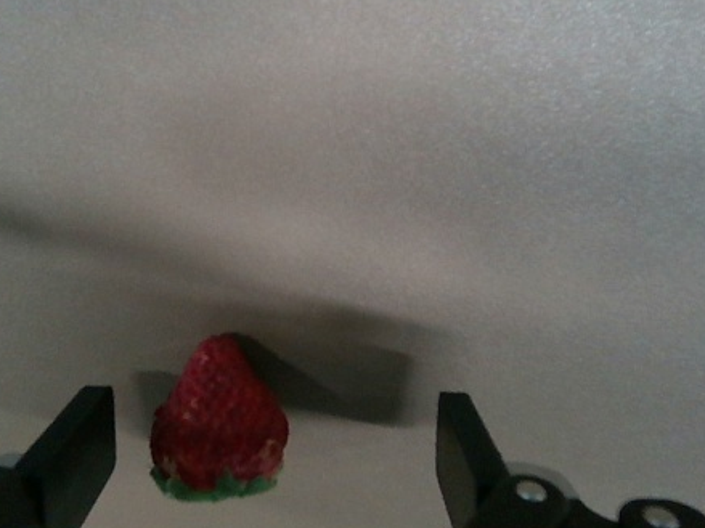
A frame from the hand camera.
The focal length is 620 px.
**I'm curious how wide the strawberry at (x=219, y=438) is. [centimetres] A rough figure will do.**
3 centimetres

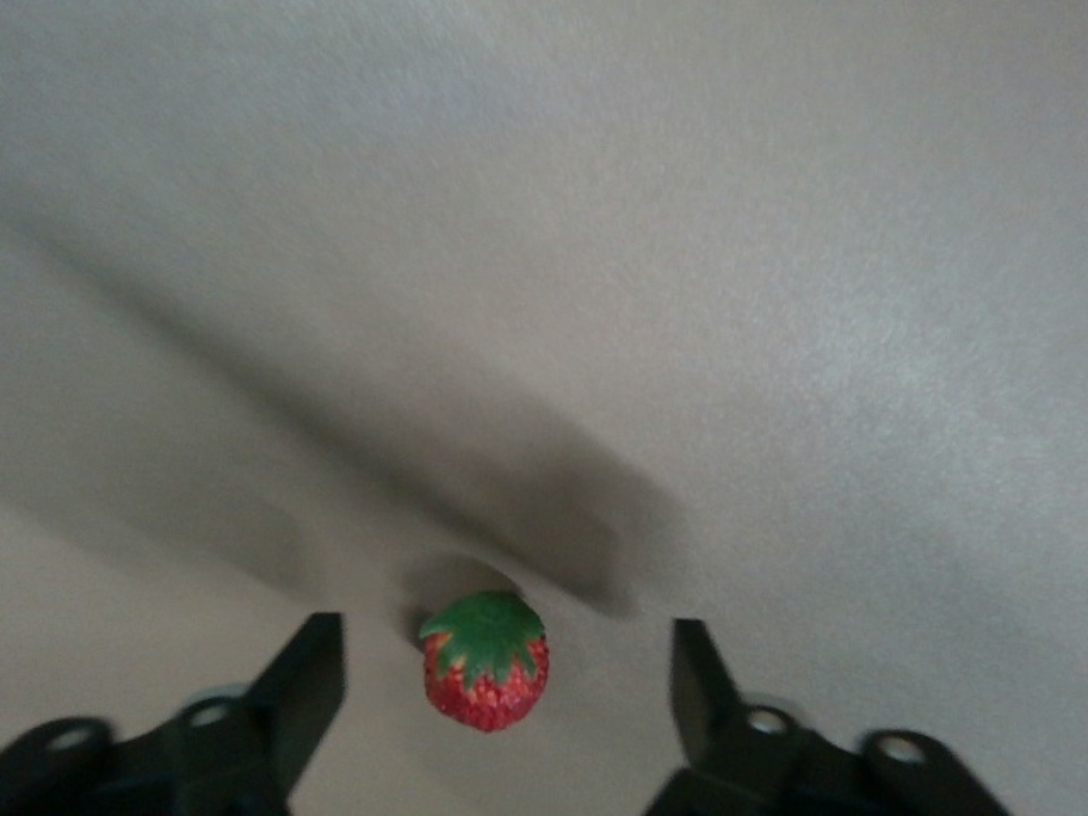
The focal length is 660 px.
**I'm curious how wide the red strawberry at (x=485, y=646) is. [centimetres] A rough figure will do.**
3 centimetres

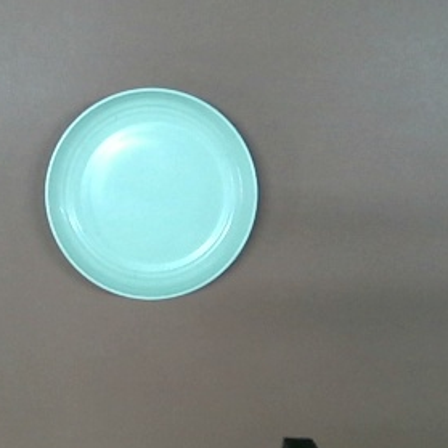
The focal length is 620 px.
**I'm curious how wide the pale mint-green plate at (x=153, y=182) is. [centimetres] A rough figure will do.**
20 centimetres

